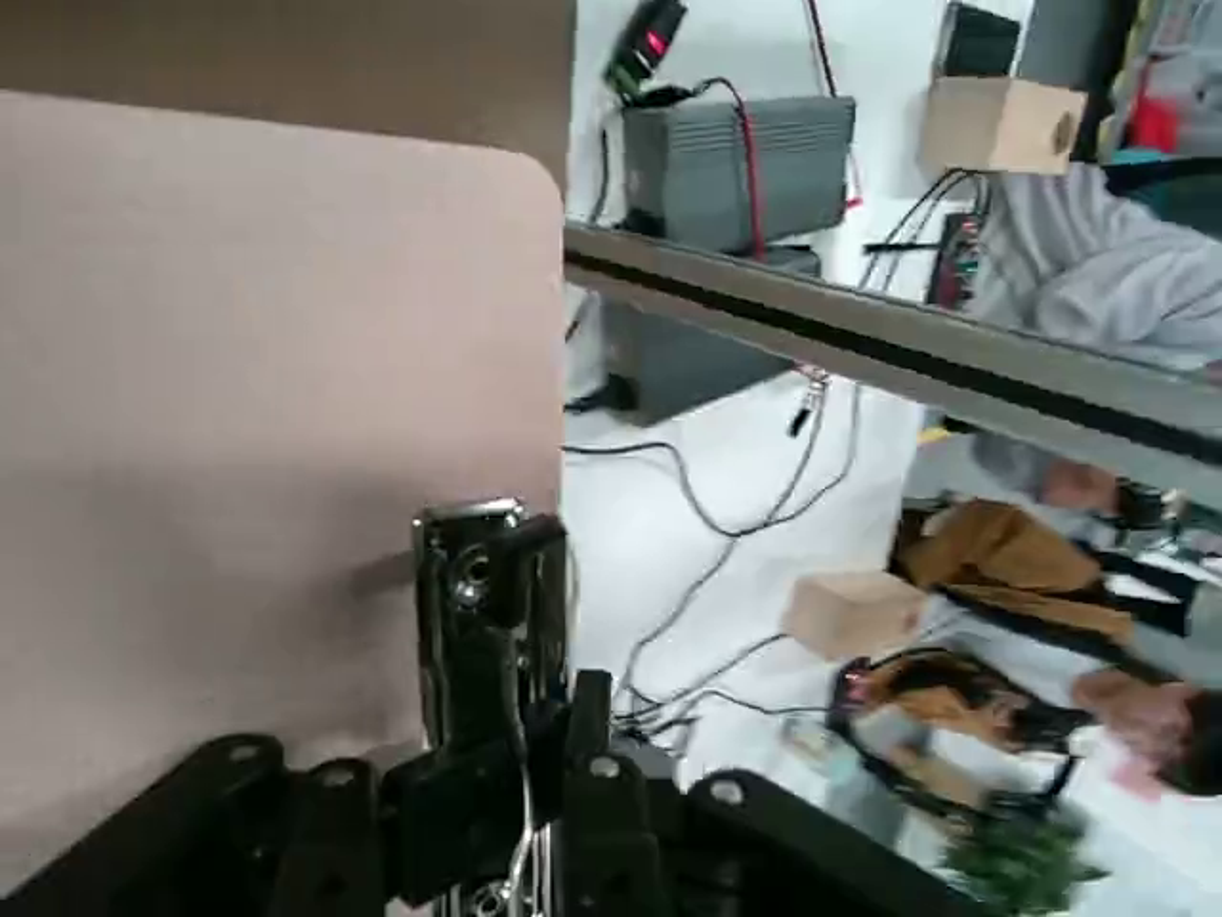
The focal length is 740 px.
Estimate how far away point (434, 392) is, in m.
0.127
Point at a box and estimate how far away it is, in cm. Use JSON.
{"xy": [986, 123], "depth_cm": 83.1}
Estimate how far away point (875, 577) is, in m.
1.176
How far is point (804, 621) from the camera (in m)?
1.081
